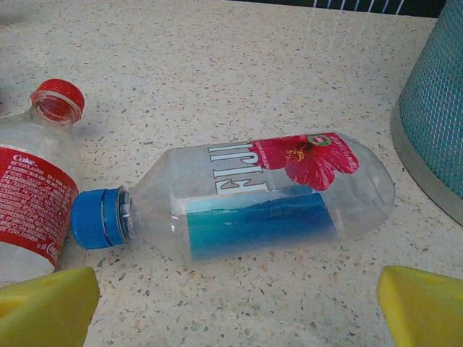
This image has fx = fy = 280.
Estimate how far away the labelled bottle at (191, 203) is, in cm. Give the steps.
Physical size ≈ 15.8 cm
Opposite edges: (71, 217), (392, 182)
Apparent size = √((392 − 71)² + (217 − 182)²) = 323 px
Depth = focal length × physical size / apparent size = 280 × 15.8 / 323 = 13.7 cm
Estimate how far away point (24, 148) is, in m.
0.140
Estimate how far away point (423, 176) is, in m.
0.198
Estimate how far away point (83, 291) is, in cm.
8.6
